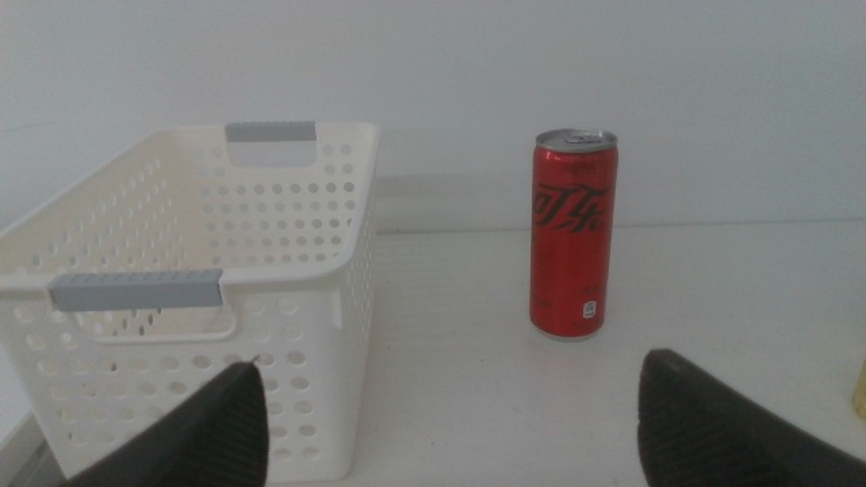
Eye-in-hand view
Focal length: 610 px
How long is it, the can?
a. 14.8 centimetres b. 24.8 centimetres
a
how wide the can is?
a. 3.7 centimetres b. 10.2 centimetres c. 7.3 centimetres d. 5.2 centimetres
d
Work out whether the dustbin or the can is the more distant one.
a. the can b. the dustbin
a
